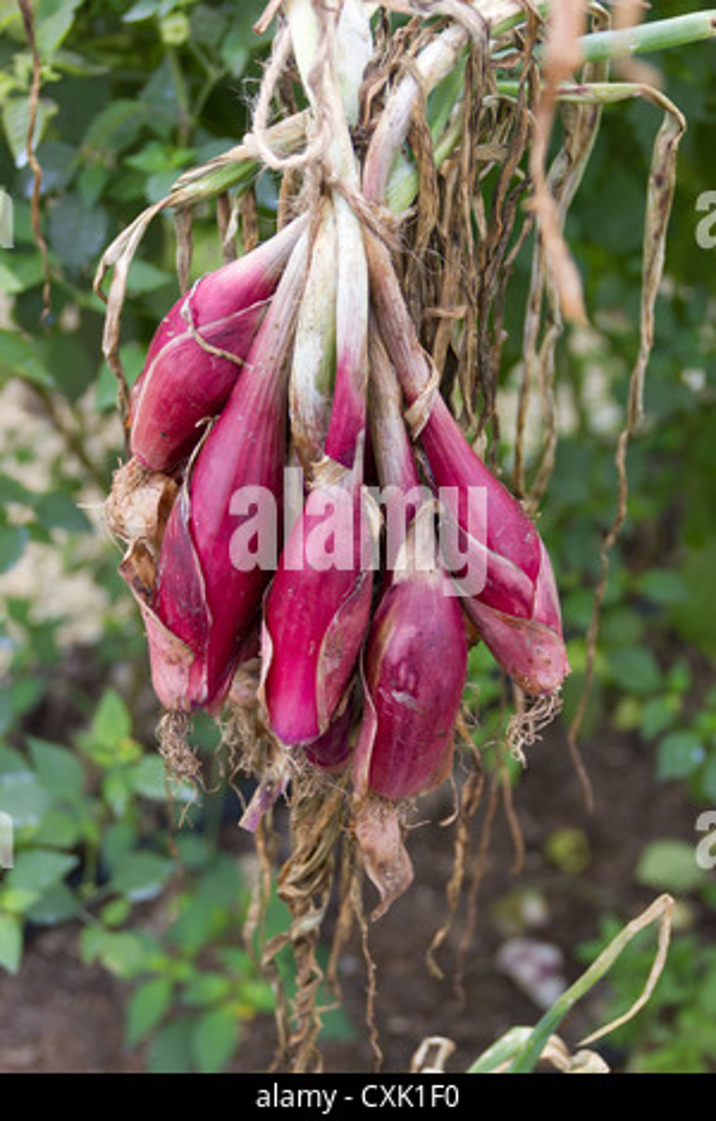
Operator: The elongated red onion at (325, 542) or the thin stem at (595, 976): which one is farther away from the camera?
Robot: I think the thin stem.
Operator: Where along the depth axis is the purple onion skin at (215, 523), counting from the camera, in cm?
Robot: It's about 50.4 centimeters away.
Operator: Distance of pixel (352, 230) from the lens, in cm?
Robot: 48.9 centimeters.
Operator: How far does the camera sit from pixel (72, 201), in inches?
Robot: 29.2 inches, roughly.
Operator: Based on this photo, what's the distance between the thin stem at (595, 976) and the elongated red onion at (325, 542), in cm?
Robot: Around 20.0 centimeters.
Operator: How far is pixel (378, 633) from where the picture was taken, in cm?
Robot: 50.5 centimeters from the camera.
